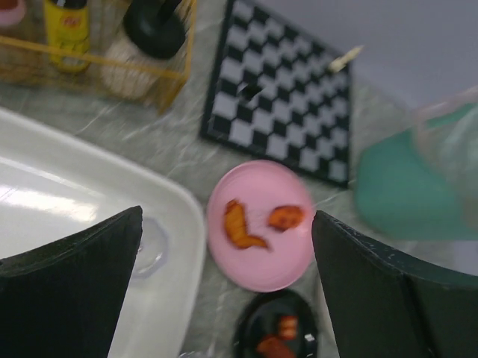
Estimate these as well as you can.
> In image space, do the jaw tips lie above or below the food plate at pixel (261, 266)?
above
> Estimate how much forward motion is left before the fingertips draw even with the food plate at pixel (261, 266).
105 millimeters
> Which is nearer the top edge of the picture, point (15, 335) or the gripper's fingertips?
the gripper's fingertips
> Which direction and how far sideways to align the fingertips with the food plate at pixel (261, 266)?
right 41 millimeters
